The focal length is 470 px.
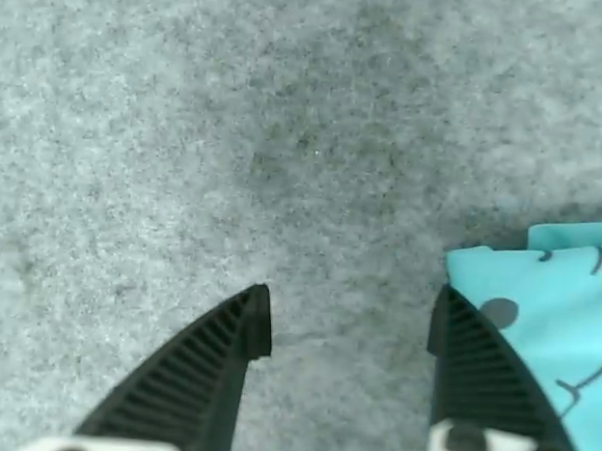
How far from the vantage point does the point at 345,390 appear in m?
0.16

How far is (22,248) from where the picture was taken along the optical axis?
0.515 ft

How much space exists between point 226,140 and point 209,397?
0.09 meters

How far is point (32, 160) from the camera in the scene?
0.15 m

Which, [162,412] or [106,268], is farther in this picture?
[106,268]

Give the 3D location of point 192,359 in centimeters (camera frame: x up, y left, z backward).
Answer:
(-2.8, 2.3, -9.8)

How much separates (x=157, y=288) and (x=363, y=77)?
0.10 m

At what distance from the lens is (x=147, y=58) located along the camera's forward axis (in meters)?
0.15

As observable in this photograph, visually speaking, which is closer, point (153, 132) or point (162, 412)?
point (162, 412)

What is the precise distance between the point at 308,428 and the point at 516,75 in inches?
5.36

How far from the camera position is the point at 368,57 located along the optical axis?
5.77 inches

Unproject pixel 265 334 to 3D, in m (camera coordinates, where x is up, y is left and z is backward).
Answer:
(-0.027, 0.009, -0.118)

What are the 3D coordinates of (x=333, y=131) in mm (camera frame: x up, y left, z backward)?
(30, -10, -150)

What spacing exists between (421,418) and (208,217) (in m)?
0.10

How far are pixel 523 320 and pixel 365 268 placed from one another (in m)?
0.05

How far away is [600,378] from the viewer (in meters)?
0.14

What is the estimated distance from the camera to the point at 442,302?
0.397ft

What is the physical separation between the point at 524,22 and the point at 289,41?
7.2cm

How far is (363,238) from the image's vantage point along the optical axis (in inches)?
6.14

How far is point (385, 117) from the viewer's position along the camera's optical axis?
15.0 cm

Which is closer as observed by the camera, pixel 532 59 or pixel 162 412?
pixel 162 412
